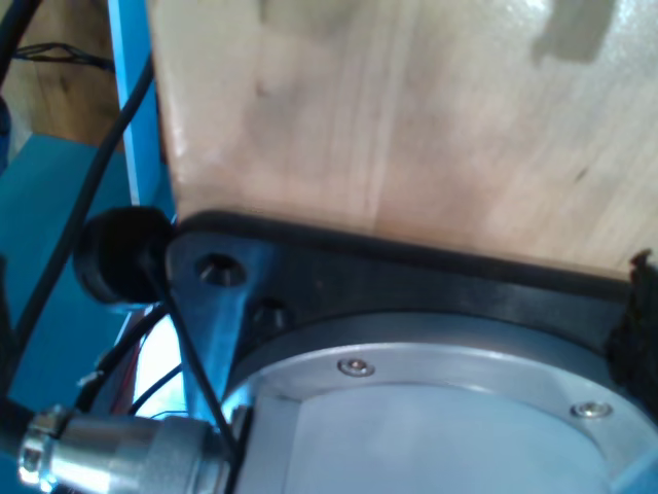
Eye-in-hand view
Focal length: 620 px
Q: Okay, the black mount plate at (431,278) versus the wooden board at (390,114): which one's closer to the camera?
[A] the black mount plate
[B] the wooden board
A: B
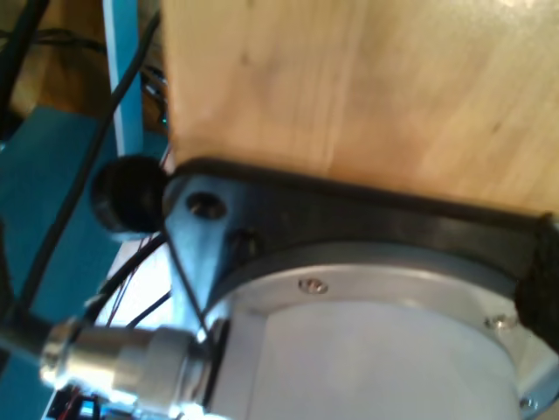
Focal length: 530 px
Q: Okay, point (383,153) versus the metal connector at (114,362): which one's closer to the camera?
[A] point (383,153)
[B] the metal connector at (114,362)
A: A
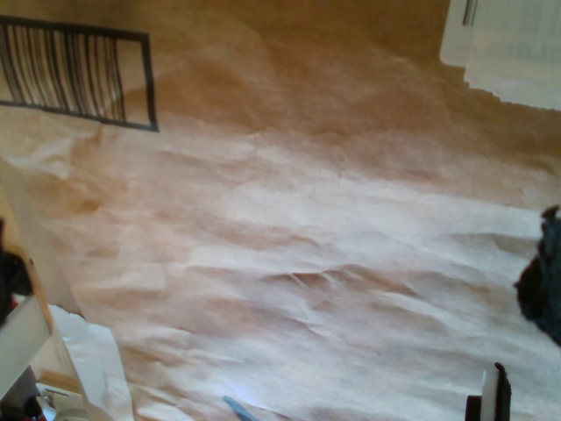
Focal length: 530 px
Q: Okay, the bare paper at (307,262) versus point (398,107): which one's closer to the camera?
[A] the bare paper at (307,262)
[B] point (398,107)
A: B
